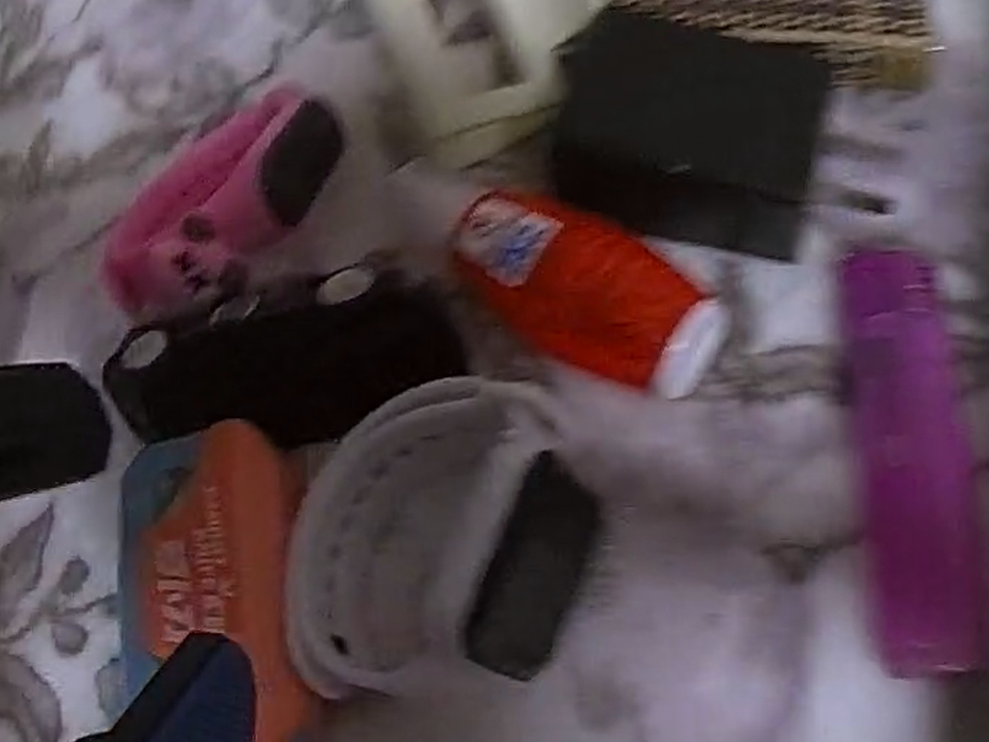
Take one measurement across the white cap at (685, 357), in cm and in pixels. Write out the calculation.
Real size: about 2.1 cm
Edge pixels: (663, 398), (719, 299)
Apparent size = sqrt((719 - 663)^2 + (398 - 299)^2) = 114 px
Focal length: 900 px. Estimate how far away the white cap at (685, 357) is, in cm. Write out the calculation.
Depth = focal length * real size / apparent size = 900 * 2.1 / 114 = 16.6 cm
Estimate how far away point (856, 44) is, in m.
0.184
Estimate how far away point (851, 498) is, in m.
0.160
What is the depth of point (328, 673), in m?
0.143
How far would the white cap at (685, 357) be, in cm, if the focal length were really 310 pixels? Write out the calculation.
Depth = focal length * real size / apparent size = 310 * 2.1 / 114 = 5.7 cm
